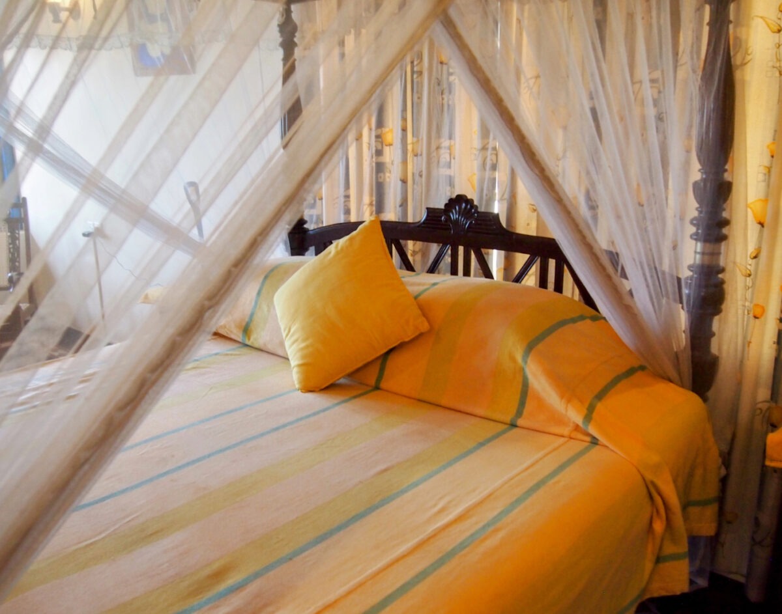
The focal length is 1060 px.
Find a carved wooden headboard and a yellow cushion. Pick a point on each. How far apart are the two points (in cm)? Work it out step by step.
Carved wooden headboard: at (454, 241), depth ~ 354.9 cm
Yellow cushion: at (345, 309), depth ~ 317.8 cm
Difference across the image ~ 41.9 cm
Depth difference = 354.9 - 317.8 = 37.1 cm
Distance = sqrt(difference across the image**2 + depth difference**2) = sqrt(41.9**2 + 37.1**2) = 56.0 cm
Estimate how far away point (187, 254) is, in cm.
211.9
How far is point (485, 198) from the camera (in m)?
3.547
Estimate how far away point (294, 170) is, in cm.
229.1
